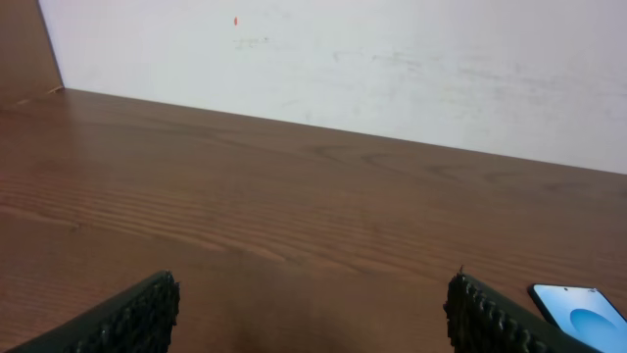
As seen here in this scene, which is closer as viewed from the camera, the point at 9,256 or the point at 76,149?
the point at 9,256

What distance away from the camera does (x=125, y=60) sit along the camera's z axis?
59.0 cm

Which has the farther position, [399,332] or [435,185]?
[435,185]

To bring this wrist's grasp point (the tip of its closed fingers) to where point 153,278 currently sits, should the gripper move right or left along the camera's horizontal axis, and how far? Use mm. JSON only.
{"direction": "left", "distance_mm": 42}

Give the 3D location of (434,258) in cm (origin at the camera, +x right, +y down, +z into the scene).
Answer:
(13.1, 9.0, 35.1)

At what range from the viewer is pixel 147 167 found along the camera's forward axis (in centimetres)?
43.4

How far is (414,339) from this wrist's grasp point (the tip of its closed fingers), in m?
0.22

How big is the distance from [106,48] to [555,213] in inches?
31.59

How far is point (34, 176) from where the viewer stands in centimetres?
38.8

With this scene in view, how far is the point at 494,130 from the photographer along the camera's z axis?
23.30 inches

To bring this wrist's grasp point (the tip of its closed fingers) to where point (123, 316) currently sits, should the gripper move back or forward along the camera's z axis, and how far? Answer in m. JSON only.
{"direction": "back", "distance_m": 0.025}

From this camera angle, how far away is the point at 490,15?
49.6 cm

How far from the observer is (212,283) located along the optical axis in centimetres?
29.0

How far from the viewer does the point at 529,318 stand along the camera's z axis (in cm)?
6.7

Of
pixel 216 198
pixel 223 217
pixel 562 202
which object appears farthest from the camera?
pixel 562 202

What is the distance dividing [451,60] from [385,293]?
41.9cm

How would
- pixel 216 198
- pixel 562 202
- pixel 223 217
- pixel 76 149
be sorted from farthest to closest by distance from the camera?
pixel 562 202 → pixel 76 149 → pixel 216 198 → pixel 223 217

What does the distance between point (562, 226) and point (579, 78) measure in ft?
0.90

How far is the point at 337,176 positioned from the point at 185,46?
1.194 feet

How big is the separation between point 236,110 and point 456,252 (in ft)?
1.51

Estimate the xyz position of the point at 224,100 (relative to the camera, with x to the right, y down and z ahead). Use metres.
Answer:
(-0.175, -0.146, 0.610)

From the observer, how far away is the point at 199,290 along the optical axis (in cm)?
28.2

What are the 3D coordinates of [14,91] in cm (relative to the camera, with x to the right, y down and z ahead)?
(-51.7, -14.5, 54.0)

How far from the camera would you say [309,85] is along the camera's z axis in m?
0.58

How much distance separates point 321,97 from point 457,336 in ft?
1.75

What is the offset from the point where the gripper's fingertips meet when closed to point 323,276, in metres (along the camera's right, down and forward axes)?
(0.009, 0.064, 0.217)

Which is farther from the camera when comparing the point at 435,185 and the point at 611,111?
the point at 611,111
